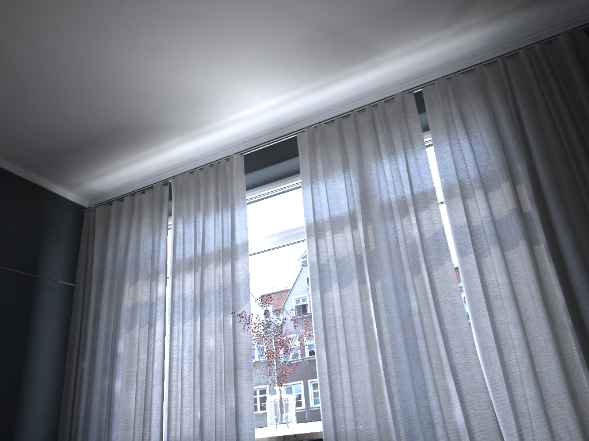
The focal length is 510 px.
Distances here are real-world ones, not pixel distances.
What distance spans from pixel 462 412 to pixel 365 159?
5.22ft

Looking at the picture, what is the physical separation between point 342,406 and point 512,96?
197 centimetres

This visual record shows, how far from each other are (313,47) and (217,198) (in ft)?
4.09

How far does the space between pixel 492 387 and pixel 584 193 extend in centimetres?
108

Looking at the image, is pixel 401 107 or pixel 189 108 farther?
pixel 189 108

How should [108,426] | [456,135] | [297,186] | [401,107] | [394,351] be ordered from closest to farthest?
[394,351], [456,135], [401,107], [108,426], [297,186]

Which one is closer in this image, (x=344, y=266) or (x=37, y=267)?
(x=344, y=266)

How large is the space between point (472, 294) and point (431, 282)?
22cm

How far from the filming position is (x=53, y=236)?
427 cm

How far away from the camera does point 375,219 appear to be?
307 cm

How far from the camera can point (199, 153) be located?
161 inches

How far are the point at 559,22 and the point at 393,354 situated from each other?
7.38ft

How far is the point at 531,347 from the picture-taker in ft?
7.90

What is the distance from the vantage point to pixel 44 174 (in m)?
4.22

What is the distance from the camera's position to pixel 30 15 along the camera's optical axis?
2.78 meters

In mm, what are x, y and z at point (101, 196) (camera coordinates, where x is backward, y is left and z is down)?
(-4595, 1739, -294)

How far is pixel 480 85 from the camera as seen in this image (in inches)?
120

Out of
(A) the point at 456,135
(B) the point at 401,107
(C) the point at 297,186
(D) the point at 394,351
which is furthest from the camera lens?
(C) the point at 297,186

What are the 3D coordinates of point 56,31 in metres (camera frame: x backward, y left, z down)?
(-2.89, 1.35, -1.12)

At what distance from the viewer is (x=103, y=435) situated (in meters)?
3.50

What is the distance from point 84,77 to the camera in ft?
10.6

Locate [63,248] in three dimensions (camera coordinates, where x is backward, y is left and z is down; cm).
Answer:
(-432, 196, 17)

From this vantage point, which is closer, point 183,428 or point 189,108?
point 183,428
